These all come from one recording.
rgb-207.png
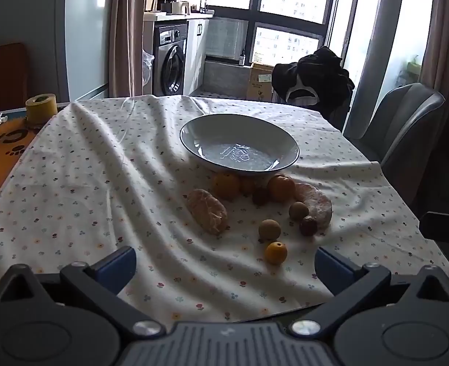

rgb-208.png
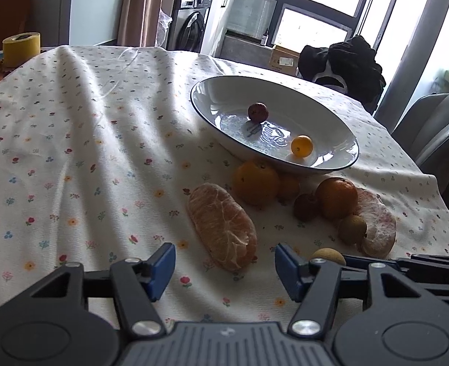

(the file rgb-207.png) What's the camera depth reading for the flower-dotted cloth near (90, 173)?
38.9 cm

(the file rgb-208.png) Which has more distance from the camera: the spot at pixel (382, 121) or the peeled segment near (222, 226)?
the spot at pixel (382, 121)

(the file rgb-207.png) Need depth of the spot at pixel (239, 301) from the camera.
25.6 cm

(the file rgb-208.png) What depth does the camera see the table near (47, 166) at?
20.6 cm

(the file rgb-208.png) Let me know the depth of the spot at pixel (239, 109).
34.7 cm

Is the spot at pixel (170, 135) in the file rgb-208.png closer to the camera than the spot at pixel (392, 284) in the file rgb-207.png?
no

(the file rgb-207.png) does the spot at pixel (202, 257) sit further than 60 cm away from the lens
no

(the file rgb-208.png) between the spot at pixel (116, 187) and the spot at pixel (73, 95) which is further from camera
the spot at pixel (73, 95)

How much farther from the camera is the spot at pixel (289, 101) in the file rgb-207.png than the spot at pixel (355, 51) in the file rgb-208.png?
30.1 cm

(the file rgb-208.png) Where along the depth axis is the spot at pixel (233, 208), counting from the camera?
19.6 cm

